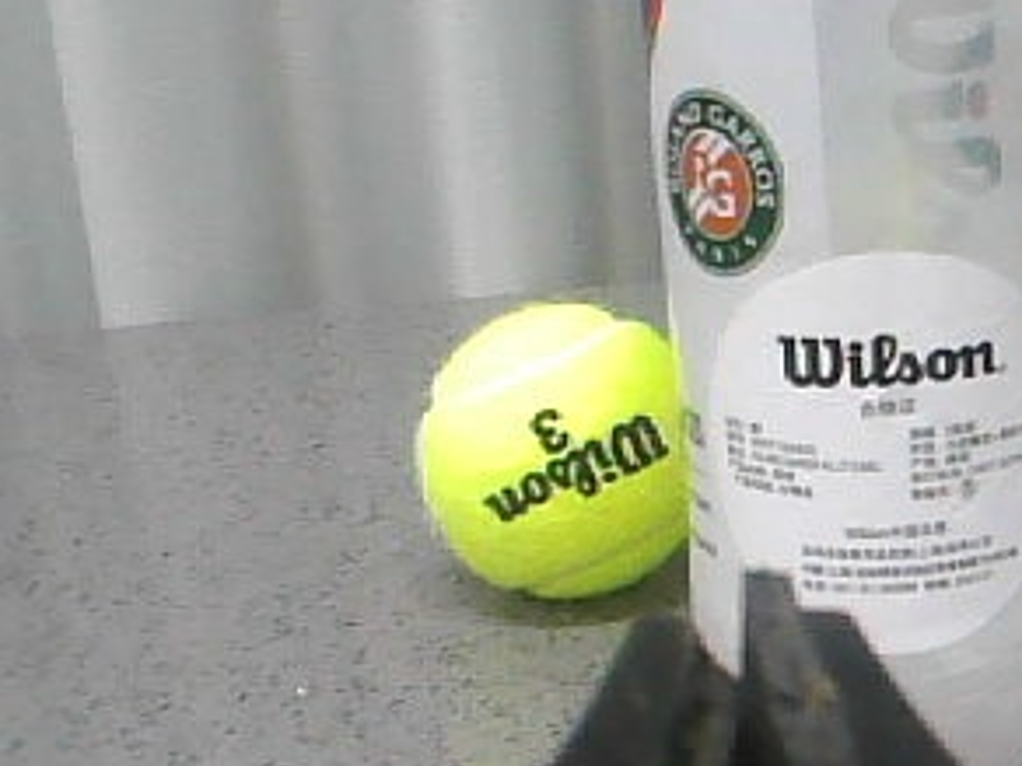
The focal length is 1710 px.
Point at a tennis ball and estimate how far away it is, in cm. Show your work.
Location: (554, 466)
Endpoints: (553, 306), (553, 596)
Span in pixels = 596 - 306 = 290 px
Real span ~ 6.5 cm
Depth = focal length * real span / span in pixels = 1710 * 6.5 / 290 = 38.3 cm
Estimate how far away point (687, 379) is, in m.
0.295
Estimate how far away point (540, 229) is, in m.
0.663
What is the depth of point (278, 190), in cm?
66.9
